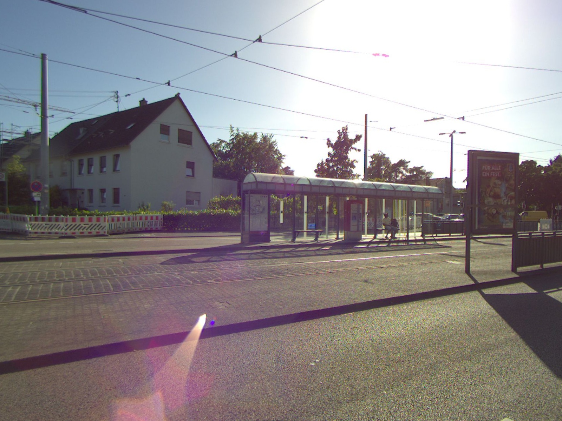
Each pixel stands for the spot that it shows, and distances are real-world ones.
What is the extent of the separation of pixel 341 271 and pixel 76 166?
32.6 m

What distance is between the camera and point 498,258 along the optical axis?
1072 centimetres

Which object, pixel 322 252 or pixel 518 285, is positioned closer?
pixel 518 285

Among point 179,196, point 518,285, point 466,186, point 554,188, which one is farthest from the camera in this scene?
point 554,188

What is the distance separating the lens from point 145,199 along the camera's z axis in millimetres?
29064

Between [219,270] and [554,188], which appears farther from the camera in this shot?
[554,188]

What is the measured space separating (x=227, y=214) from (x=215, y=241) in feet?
35.0

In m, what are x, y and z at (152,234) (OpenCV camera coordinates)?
(-7.16, 1.28, 19.07)

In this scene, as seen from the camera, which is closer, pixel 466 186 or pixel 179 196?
pixel 466 186

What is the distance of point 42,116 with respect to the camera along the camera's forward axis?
20564 mm

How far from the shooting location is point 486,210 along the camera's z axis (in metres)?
8.54

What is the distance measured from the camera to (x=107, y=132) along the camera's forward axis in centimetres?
3114

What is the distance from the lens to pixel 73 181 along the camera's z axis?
32528 millimetres

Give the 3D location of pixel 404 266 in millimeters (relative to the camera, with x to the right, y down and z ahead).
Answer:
(3061, 1349, 8669)

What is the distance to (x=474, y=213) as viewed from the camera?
8512 mm

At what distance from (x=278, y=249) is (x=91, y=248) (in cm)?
642

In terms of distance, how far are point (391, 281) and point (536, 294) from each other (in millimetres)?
2668

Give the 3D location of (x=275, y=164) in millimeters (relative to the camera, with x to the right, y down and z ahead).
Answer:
(-900, -7241, 57010)

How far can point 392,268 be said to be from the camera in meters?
8.39

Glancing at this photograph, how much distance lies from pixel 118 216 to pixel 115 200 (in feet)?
32.4

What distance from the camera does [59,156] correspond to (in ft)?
112

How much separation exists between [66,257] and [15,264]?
139cm

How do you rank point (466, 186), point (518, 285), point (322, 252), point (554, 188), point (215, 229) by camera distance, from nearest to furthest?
point (518, 285), point (466, 186), point (322, 252), point (215, 229), point (554, 188)
